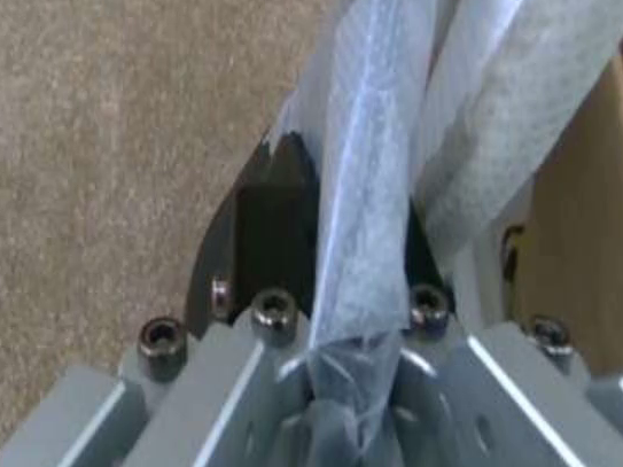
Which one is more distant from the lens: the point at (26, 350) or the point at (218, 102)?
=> The point at (218, 102).
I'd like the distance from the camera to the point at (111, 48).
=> ~0.424 m.
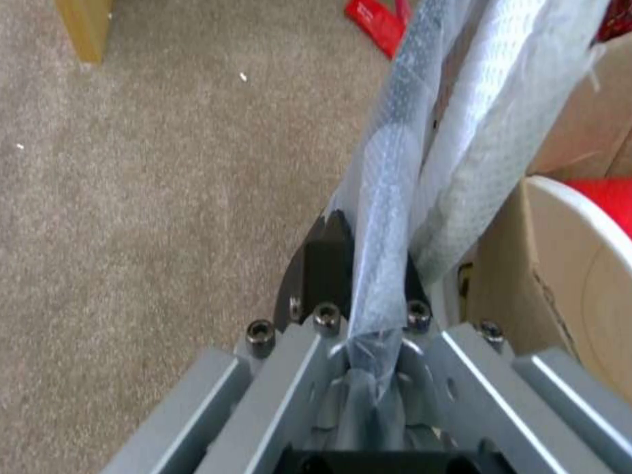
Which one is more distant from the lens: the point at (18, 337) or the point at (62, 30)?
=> The point at (62, 30).
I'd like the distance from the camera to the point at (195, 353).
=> ~0.342 m.
